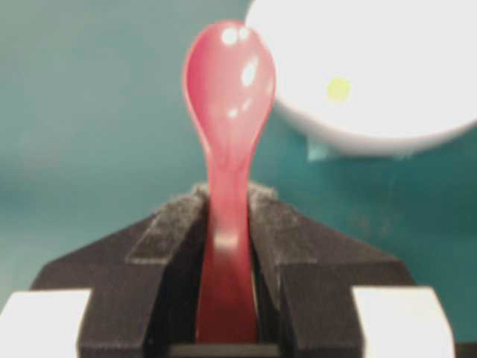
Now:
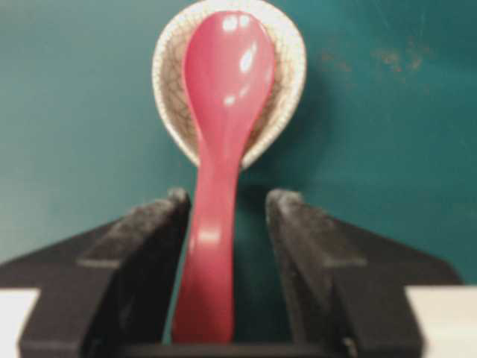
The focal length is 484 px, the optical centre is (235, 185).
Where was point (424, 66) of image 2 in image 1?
[391, 231]
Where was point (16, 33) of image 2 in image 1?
[57, 203]
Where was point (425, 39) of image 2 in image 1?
[392, 205]
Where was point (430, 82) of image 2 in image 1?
[396, 247]
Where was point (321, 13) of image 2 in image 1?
[306, 182]
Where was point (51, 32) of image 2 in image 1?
[85, 201]
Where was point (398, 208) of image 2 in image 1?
out of view
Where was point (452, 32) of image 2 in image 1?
[416, 199]
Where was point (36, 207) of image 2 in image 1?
out of view
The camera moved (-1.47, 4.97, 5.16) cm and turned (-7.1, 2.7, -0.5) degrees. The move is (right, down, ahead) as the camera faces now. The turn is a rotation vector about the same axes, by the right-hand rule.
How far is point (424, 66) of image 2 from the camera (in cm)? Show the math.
Same point in image 1: (391, 231)
Lens distortion: small
Corrected for the turn = (391, 231) rotated by (7.1, -2.7, 0.5) degrees = (365, 172)
Shift in y = 172 - 66 = 106 px
Pixels from centre = 172 - 185 = -13 px
Depth = (focal length · move down - pixels from centre · move ahead) / shift = (484 · 4.97 - (-13) · 5.16) / 106 = (2405.48 - (-67.08)) / 106 = 2472.56 / 106 = 23.3 cm
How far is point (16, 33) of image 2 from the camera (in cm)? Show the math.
Same point in image 1: (57, 203)
Lens distortion: small
Corrected for the turn = (57, 203) rotated by (7.1, -2.7, 0.5) degrees = (30, 141)
Shift in y = 141 - 33 = 108 px
Pixels from centre = 141 - 185 = -44 px
Depth = (focal length · move down - pixels from centre · move ahead) / shift = (484 · 4.97 - (-44) · 5.16) / 108 = (2405.48 - (-227.04)) / 108 = 2632.52 / 108 = 24.4 cm
